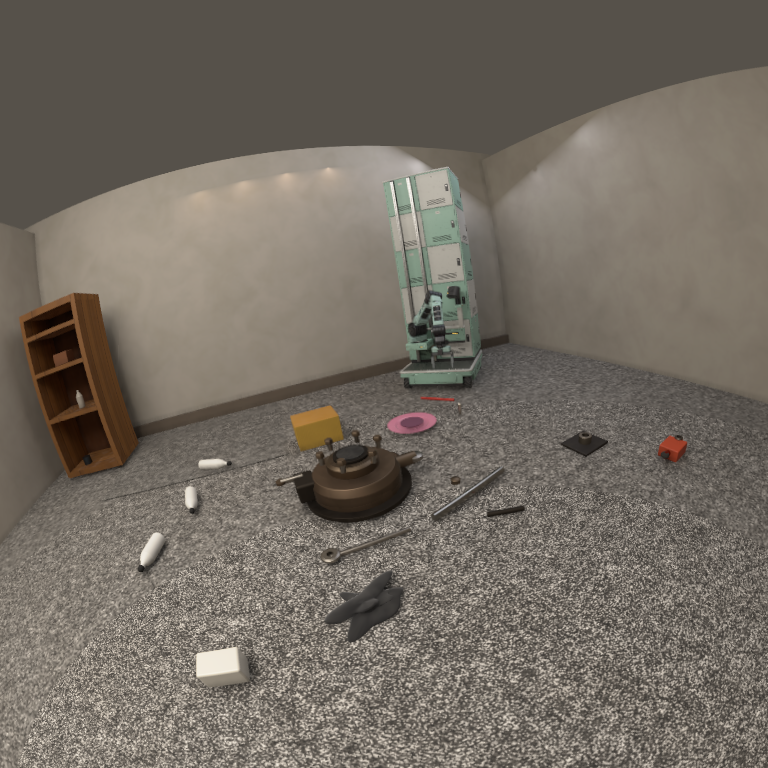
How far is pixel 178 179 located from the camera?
2.230 metres

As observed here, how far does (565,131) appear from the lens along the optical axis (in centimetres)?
209.8

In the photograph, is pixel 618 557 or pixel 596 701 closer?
pixel 596 701

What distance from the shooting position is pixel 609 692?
407 mm

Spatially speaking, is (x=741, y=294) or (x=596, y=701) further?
(x=741, y=294)

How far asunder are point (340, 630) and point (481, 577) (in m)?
0.441

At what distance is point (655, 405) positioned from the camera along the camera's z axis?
5.339 ft

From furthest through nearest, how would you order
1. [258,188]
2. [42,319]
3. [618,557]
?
1. [258,188]
2. [42,319]
3. [618,557]

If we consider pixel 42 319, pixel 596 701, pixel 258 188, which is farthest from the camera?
pixel 258 188

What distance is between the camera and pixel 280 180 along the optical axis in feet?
8.457

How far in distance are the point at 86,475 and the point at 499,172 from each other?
4.820 metres

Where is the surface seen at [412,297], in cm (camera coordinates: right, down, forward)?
(23.0, -69.7, 266.9)

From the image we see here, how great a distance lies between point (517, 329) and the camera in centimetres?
360.5

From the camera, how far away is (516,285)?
341.9cm

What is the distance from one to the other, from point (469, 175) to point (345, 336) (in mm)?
2298

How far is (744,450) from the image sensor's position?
952 mm

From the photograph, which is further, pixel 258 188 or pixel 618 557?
pixel 258 188

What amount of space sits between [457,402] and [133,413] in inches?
111.06

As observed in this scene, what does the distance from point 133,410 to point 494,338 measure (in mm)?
3827

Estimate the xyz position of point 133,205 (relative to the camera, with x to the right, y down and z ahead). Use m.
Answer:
(-2.211, -1.576, 2.126)

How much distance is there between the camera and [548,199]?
2.611 metres

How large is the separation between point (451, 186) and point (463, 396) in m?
1.598

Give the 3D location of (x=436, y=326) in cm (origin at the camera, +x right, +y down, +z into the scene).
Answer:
(31.5, -34.5, 200.3)
